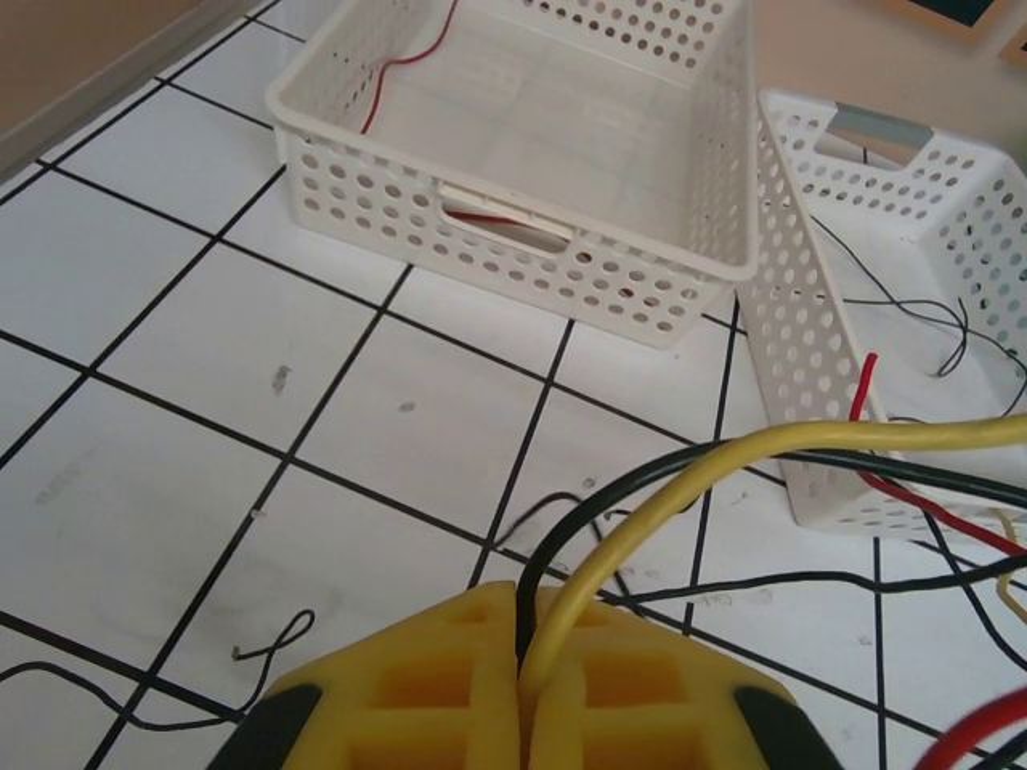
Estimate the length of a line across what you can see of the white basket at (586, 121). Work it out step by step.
True size ≈ 26.0 cm
Edge pixels: (289, 174), (755, 174)
Apparent size = 755 − 289 = 466 px
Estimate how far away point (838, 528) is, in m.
0.33
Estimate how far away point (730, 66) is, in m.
0.47
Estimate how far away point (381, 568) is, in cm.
27.3
